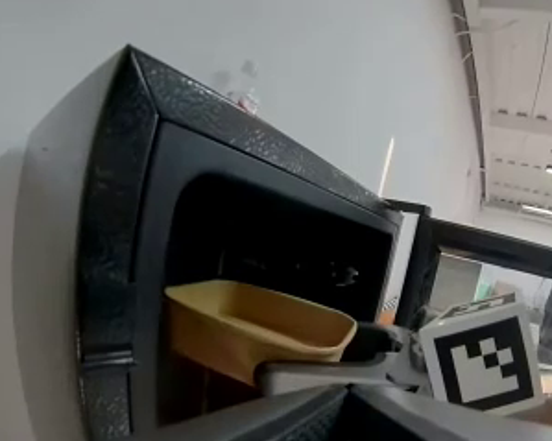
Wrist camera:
Q: How far into the scene is pixel 296,377, counting from the camera?
A: 6.7 inches
Q: Who is nearer to the camera, pixel 436,187 or pixel 438,24?
A: pixel 438,24
Q: which is nearer, pixel 516,150 or pixel 427,379
A: pixel 427,379
Q: Which one's further back, pixel 122,419 or pixel 414,37?
A: pixel 414,37
Q: Estimate the true distance between pixel 427,379 and pixel 122,419.
A: 6.7 inches
